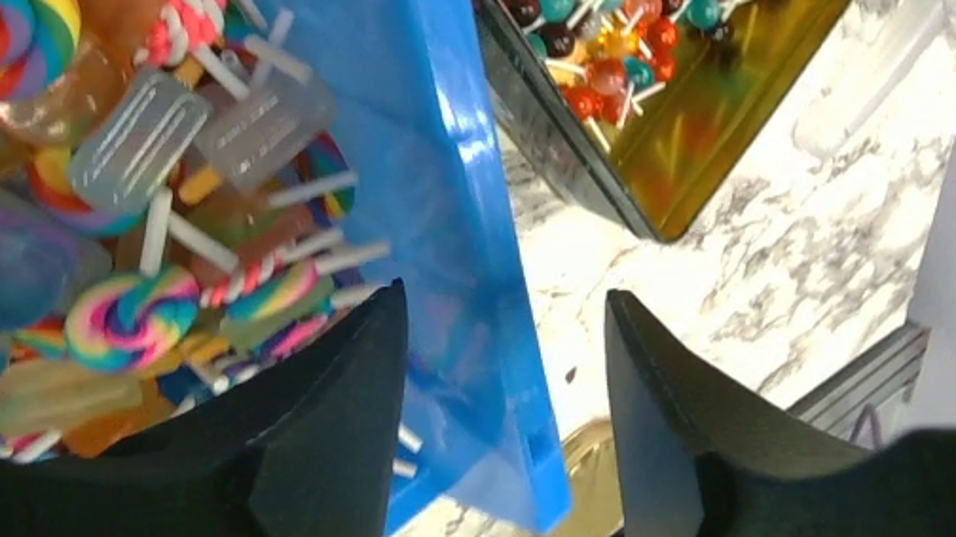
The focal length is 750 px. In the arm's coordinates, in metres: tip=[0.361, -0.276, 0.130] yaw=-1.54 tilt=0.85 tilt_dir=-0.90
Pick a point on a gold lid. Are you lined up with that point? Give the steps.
Gold lid: at (590, 452)
Going straight down, the gripper lands at: (505, 304)
Error right in the image ≈ 0.143 m
Error up in the image ≈ -0.192 m
Image right, in the arm's axes = (cos(yaw), sin(yaw)) = (cos(-1.54), sin(-1.54)) = (0.031, -1.000)
Image up, in the arm's axes = (-sin(yaw), cos(yaw)) = (1.000, 0.031)
Move = error right · image right + error up · image up = 0.143 · (0.031, -1.000) + (-0.192) · (1.000, 0.031) = (-0.188, -0.149) m
Goal = tip + move = (0.361, -0.276) + (-0.188, -0.149) = (0.173, -0.425) m
Length of the move = √((-0.188)² + (-0.149)²) = 0.240 m
Lined up (within 0.02 m)? 0.240 ≥ 0.02, so no
